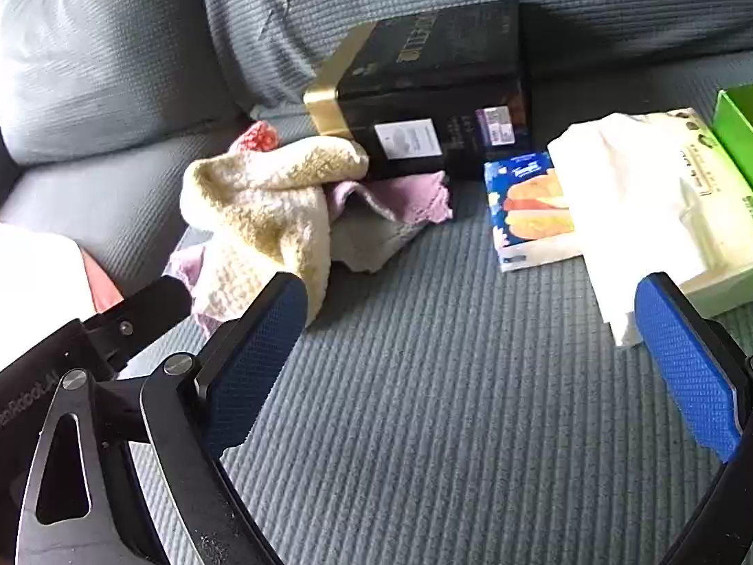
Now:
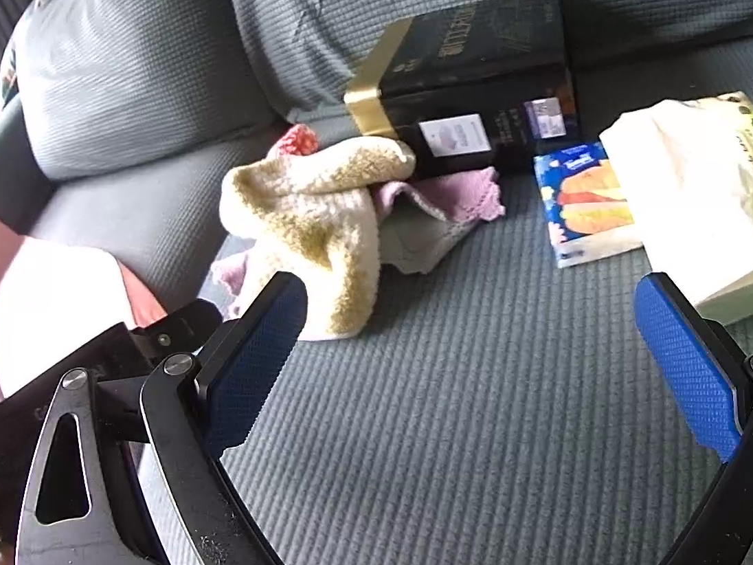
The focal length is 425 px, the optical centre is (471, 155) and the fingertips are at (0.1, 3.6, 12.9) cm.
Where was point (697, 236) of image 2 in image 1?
[636, 246]
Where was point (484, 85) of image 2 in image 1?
[438, 91]
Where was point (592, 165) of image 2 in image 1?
[539, 174]
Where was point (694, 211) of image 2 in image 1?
[632, 221]
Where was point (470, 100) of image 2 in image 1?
[425, 105]
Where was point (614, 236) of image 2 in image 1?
[556, 243]
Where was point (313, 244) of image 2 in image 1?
[267, 238]
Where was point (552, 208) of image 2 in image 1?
[498, 214]
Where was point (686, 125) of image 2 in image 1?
[631, 138]
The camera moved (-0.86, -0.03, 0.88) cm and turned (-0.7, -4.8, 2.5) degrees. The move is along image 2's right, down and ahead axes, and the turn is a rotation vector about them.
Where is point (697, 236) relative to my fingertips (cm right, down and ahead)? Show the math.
Match in image 1: (636, 246)
Lens distortion: too large to triangulate
Depth ≈ 16.7 cm
Right of the camera ≈ 10.0 cm
Down from the camera ≈ 3.6 cm
From the fingertips = (right, down, depth) − fingertips = (10.0, 3.6, 16.7) − (0.1, 3.6, 12.9) = (9.9, 0.0, 3.8) cm
If I closed now, would that point be between the fingertips? no
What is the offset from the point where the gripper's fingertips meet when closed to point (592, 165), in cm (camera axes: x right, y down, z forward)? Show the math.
Match in image 1: (539, 174)
Lens distortion: too large to triangulate
Depth ≈ 25.3 cm
Right of the camera ≈ 7.4 cm
Down from the camera ≈ 0.6 cm
From the fingertips = (right, down, depth) − fingertips = (7.4, 0.6, 25.3) − (0.1, 3.6, 12.9) = (7.3, -3.0, 12.4) cm
If I closed now, would that point be between the fingertips? no
